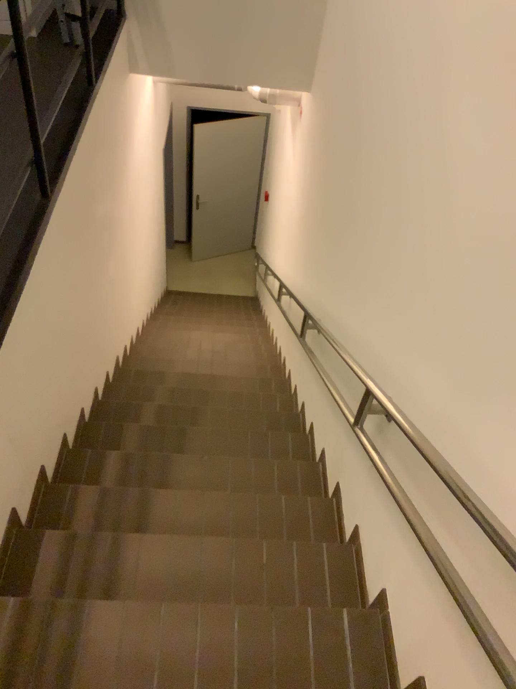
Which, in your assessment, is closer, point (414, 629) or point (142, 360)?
point (414, 629)

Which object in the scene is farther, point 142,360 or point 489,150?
point 142,360

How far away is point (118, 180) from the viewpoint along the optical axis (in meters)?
3.46

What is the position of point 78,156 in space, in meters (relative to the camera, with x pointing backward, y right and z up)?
(-2.49, -0.78, 0.78)

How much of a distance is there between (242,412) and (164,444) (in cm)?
62

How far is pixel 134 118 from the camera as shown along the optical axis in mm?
4113

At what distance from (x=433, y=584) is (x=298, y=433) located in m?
1.72

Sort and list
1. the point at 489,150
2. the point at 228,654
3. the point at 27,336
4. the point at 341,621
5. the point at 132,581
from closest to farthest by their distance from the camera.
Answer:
the point at 489,150, the point at 228,654, the point at 341,621, the point at 132,581, the point at 27,336

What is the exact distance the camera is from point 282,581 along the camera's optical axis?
1892 mm

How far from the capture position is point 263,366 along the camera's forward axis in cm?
423

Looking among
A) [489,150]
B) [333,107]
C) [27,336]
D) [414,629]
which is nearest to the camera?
[489,150]

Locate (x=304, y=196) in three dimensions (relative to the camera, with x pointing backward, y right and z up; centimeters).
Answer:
(-385, 31, 94)

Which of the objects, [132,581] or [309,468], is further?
[309,468]

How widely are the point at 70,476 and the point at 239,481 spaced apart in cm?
71

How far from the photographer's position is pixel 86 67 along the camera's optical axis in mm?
2613

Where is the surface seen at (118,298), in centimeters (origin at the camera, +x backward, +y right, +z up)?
(-377, -91, 25)

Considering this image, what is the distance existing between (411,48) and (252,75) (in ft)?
7.26

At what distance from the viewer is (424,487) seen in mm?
1421

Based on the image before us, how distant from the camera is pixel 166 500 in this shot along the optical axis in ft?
7.50

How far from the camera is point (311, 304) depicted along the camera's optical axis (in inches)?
127

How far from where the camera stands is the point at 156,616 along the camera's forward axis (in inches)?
63.5

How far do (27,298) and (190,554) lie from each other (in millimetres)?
1018

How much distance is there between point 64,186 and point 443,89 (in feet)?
4.85
